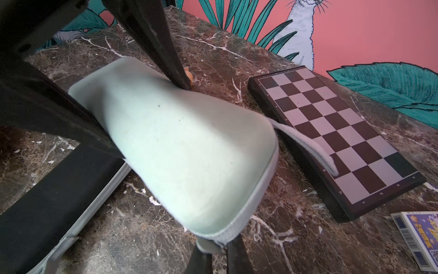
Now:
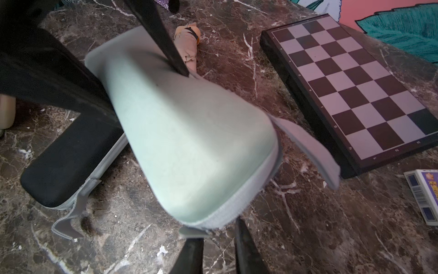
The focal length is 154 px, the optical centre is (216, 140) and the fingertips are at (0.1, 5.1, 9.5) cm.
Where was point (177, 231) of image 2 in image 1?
out of view
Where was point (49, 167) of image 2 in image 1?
[17, 226]
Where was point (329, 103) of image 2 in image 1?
[315, 147]
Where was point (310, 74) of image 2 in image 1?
[295, 119]
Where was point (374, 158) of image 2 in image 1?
[363, 202]
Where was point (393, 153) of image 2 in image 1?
[379, 197]
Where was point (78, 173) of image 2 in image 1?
[52, 232]
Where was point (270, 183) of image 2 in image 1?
[267, 230]
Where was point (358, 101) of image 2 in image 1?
[341, 145]
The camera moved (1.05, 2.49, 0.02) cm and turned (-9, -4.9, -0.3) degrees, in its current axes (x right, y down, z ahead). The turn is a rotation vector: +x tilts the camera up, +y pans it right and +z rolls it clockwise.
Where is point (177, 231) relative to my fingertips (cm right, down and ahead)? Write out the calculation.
Same point in image 1: out of view, so can't triangulate
Estimated depth ≈ 19.6 cm
Right of the camera ≈ -5.0 cm
Down from the camera ≈ 10.8 cm
Offset = (right, down, depth) - fingertips = (-5.0, 10.8, 19.6) - (0.1, 5.1, 9.5) = (-5.1, 5.7, 10.1) cm
If I closed now, would that point be between the fingertips? no
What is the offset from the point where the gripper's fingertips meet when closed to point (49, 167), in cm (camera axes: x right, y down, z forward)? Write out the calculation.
Same point in image 1: (17, 226)
Lens distortion: small, but non-square pixels can throw off triangulation
Estimated depth ≈ 18.9 cm
Right of the camera ≈ -20.7 cm
Down from the camera ≈ 3.0 cm
Offset = (right, down, depth) - fingertips = (-20.7, 3.0, 18.9) - (0.1, 5.1, 9.5) = (-20.8, -2.1, 9.4) cm
If I closed now, would that point be between the fingertips? no
